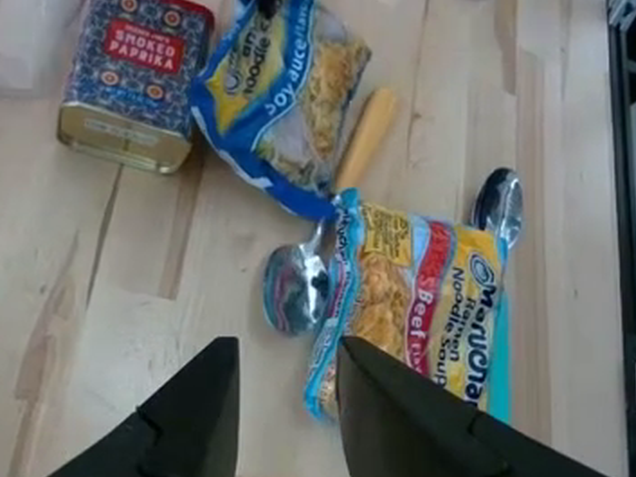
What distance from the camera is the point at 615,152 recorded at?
49.5 centimetres

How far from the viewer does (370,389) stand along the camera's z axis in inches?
3.39

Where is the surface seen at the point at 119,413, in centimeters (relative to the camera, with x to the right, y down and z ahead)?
(-9.7, 8.5, 27.2)

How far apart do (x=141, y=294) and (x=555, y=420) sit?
275 mm

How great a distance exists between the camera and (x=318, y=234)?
33.9cm

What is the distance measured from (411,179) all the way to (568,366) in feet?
0.534

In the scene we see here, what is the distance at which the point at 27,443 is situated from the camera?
0.249 m

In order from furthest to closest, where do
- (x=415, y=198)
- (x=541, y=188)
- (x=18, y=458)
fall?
(x=541, y=188) > (x=415, y=198) > (x=18, y=458)

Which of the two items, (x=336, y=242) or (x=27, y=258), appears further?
(x=336, y=242)

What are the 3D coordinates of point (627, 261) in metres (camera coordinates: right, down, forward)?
(0.226, 0.018, 0.463)

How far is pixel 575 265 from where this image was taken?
1.440 feet

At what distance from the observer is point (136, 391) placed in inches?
10.94

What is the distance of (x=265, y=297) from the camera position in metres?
0.318

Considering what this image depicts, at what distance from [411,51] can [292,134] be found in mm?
161

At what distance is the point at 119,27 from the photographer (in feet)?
0.926

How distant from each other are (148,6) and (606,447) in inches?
15.34

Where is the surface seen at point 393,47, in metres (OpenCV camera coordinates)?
(0.051, -0.133, 0.422)

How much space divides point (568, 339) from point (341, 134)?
8.15 inches

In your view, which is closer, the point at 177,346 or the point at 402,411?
the point at 402,411

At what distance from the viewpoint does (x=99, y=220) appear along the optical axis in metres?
0.294

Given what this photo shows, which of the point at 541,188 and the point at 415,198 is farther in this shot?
the point at 541,188

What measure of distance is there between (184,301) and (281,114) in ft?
0.362

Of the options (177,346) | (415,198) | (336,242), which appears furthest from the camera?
(415,198)
